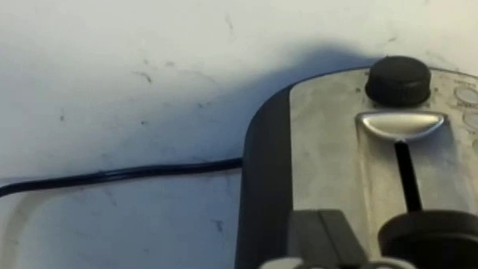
Give your best guess for how wide the round black knob @ (398, 75) is. Answer in cm.
=> About 2.7 cm.
